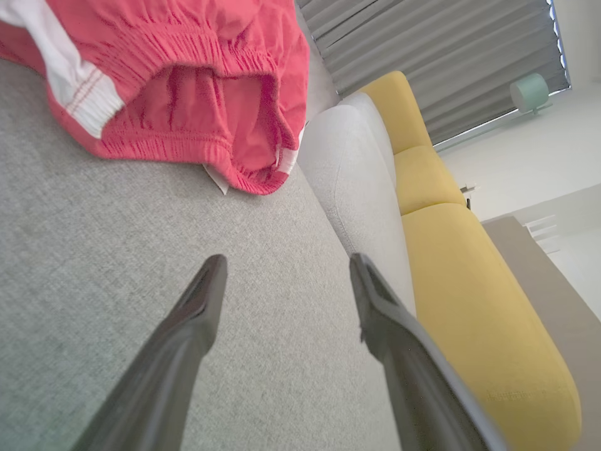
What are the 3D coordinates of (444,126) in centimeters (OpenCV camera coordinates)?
(156.9, -107.7, 344.7)

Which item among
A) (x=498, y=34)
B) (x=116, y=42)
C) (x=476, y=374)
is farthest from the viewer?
(x=498, y=34)

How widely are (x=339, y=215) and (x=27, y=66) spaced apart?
55.9 centimetres

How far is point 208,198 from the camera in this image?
195mm

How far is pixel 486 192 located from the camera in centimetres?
215.0

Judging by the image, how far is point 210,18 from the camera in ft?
0.49

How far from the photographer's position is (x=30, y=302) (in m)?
0.10

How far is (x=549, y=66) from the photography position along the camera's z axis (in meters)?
3.02

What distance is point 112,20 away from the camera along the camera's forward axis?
0.11m

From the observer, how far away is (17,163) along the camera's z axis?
0.11 meters

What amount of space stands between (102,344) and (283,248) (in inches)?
6.19

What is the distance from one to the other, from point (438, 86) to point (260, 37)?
3.67 m

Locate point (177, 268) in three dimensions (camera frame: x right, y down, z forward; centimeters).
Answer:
(-6.4, 2.2, 15.6)

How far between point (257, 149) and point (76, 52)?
13.4 centimetres

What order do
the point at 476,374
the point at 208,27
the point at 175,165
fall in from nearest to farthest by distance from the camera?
1. the point at 208,27
2. the point at 175,165
3. the point at 476,374

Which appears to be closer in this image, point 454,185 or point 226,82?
point 226,82

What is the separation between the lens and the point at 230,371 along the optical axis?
0.16 meters

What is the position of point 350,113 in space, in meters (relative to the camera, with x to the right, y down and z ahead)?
(0.217, -0.486, 1.357)

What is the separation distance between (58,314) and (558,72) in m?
4.19

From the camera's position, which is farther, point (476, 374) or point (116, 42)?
point (476, 374)

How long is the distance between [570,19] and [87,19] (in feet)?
13.20

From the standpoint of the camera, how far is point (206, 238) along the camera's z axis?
0.18m

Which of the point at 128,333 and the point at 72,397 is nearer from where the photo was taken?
the point at 72,397
